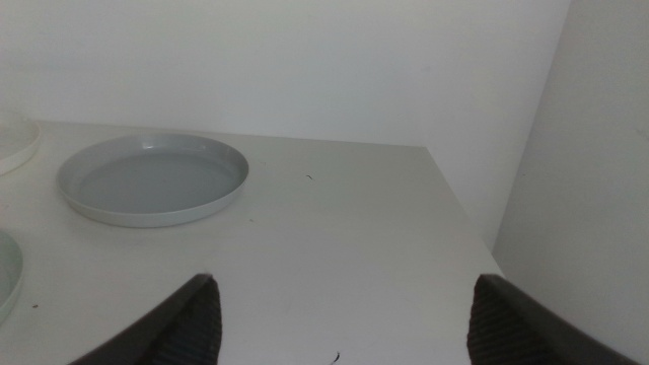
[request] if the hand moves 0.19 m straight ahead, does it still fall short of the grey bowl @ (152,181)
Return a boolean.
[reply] True
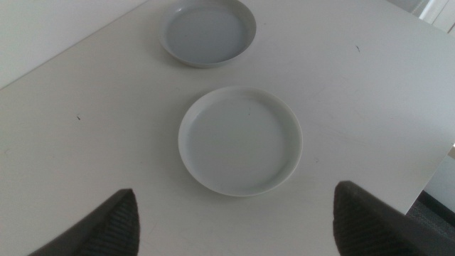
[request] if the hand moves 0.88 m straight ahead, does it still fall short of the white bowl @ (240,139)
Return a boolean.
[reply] False
